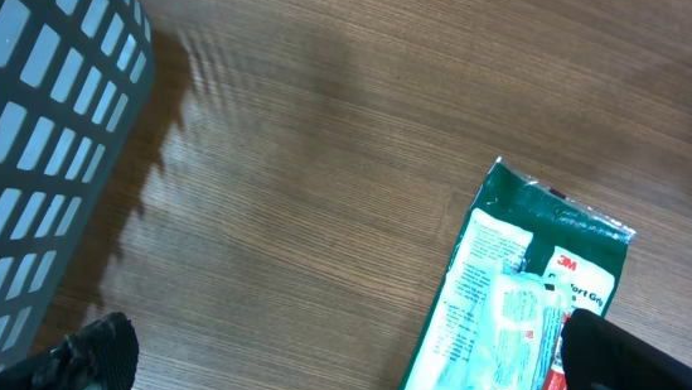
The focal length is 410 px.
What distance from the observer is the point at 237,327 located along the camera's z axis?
12.11 inches

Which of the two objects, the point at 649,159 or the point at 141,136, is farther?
the point at 649,159

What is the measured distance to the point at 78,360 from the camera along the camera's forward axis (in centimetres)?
7.4

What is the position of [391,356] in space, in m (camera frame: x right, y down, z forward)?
(0.035, 0.124, 0.315)

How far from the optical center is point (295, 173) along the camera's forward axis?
32.5cm

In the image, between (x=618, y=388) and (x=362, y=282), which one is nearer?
(x=618, y=388)

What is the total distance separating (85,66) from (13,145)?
5.6 centimetres

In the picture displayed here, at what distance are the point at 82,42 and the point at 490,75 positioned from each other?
29.7 cm

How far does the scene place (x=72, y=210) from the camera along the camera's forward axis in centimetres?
25.6

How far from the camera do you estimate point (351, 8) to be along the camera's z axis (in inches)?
13.59

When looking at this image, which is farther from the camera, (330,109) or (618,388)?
(330,109)

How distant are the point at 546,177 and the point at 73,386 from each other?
35.0cm

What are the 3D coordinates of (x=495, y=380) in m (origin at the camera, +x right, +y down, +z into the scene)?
(0.105, 0.129, 0.285)

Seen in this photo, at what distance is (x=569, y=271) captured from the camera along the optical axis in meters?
0.32

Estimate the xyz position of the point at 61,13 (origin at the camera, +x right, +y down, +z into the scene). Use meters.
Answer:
(-0.127, -0.081, 0.182)

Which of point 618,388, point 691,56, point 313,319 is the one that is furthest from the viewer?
point 691,56

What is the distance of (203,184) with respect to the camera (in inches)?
12.50

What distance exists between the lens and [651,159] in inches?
13.91

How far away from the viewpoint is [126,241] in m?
0.31

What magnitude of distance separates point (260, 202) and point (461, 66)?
0.671ft

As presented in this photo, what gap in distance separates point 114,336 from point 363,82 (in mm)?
288

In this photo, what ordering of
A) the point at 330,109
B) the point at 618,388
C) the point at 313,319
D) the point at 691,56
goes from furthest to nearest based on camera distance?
the point at 691,56 > the point at 330,109 > the point at 313,319 > the point at 618,388

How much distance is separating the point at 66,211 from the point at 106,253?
0.07m
